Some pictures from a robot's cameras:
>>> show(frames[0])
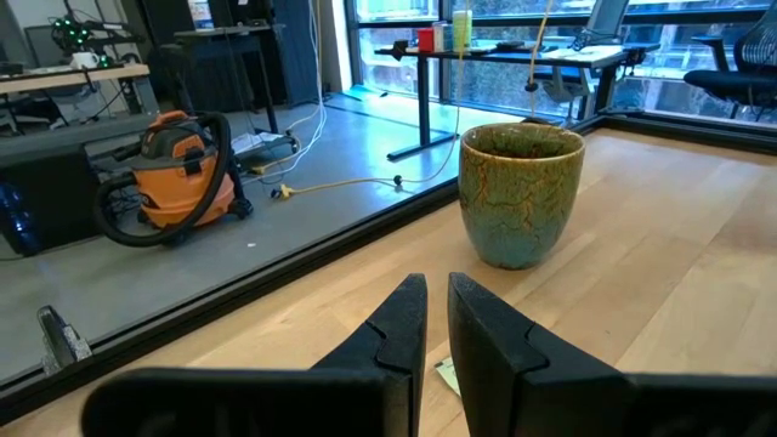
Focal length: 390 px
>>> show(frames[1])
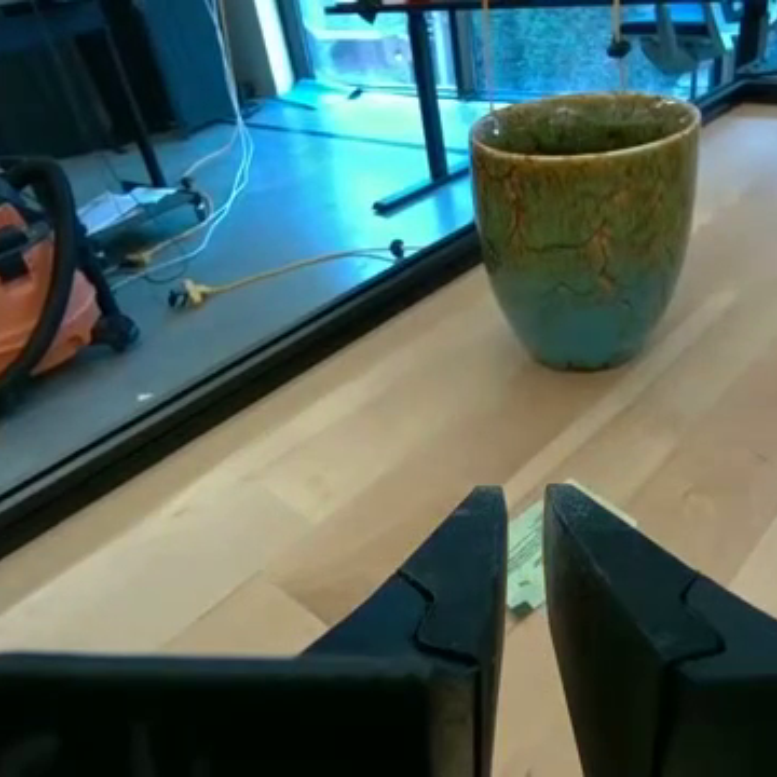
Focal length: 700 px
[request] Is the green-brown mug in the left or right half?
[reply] Right
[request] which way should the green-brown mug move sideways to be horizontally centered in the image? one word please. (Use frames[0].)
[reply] Left
